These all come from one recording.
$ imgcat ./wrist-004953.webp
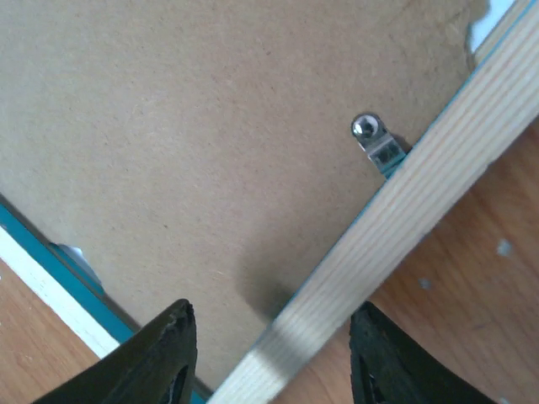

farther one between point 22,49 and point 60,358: point 60,358
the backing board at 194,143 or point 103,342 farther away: point 103,342
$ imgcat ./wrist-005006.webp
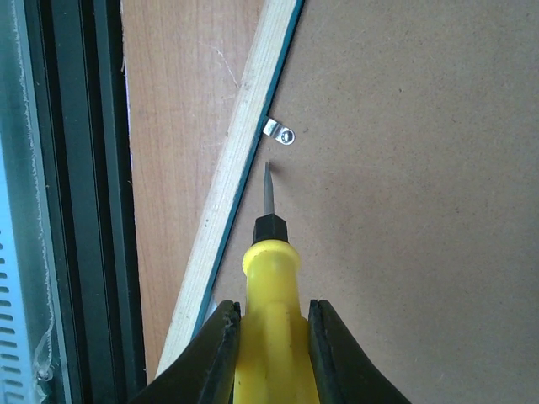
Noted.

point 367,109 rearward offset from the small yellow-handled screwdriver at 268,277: 6 cm
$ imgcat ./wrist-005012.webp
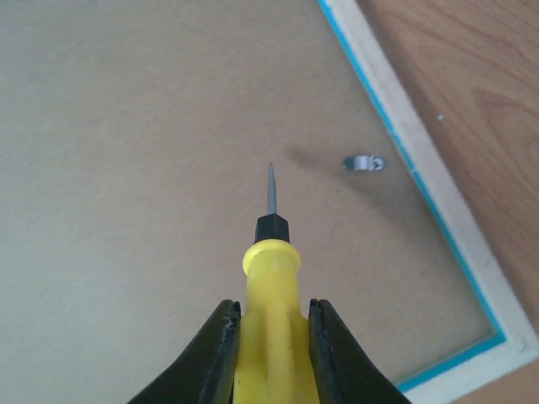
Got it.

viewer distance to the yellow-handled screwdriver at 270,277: 10 cm
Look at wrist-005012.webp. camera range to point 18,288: 20 cm
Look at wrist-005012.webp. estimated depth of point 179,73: 19 cm
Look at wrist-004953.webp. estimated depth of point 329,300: 10 cm
